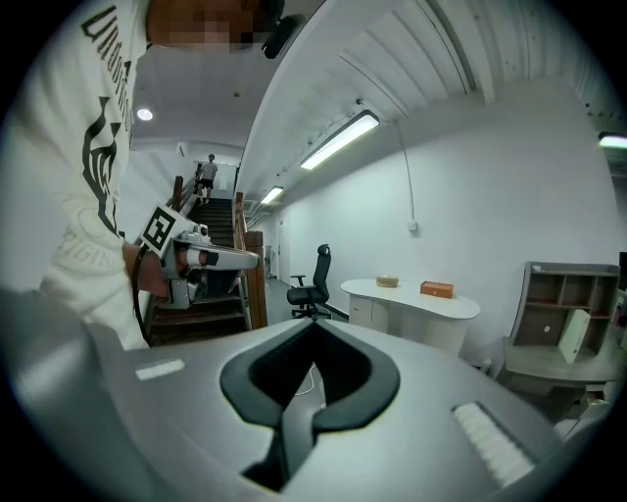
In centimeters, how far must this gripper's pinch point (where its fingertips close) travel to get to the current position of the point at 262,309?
150.3

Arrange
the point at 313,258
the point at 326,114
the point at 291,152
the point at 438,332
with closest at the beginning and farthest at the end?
1. the point at 438,332
2. the point at 326,114
3. the point at 291,152
4. the point at 313,258

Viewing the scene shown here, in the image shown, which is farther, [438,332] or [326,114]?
[326,114]

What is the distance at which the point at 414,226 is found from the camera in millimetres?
1260

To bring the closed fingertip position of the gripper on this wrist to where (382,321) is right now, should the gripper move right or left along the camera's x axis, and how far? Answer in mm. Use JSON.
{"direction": "right", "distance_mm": 610}

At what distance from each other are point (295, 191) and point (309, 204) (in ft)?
2.63

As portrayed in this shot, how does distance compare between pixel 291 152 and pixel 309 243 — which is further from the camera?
pixel 309 243

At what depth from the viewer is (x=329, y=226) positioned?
239.8 centimetres

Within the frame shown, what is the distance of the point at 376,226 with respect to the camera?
166.2cm

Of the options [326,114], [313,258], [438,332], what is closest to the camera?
[438,332]

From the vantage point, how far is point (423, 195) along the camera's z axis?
1186 millimetres

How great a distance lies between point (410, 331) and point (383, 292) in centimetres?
68.3

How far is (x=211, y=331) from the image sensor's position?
1.41 meters

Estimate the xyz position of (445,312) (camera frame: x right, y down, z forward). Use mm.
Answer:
(774, 401, 675)

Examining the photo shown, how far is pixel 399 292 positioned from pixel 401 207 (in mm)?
867

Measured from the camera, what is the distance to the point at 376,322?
46.61 inches

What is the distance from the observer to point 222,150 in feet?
15.29

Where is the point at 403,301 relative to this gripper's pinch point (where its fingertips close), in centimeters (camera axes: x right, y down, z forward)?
(62.8, 34.8, 82.7)

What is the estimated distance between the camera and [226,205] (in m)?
4.12

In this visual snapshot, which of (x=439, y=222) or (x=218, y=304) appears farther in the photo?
(x=218, y=304)

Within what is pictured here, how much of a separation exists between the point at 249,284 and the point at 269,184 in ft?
8.90

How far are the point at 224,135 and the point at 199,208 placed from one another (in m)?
2.72

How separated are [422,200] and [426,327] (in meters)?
1.25

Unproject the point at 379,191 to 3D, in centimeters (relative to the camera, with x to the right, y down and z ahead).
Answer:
(74.0, -63.5, 160.1)

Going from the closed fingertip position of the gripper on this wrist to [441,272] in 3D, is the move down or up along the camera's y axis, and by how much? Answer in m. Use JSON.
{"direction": "down", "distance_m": 0.183}

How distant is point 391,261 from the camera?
59.63 inches

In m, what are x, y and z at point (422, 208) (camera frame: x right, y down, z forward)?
(1.012, -0.356, 1.209)
